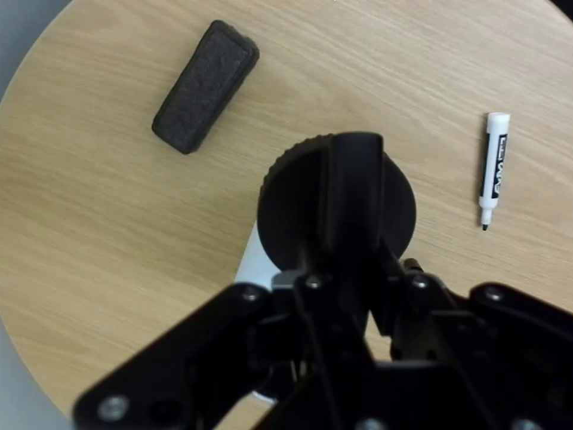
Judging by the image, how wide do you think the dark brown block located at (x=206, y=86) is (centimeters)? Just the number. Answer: 5.1
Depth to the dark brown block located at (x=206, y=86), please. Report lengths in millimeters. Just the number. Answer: 415
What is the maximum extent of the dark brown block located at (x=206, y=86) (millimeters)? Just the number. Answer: 125
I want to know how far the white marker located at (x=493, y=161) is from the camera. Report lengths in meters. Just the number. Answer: 0.423
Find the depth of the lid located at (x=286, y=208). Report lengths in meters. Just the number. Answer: 0.184
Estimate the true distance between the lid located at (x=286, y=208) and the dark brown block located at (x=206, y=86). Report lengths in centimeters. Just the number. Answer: 26.8
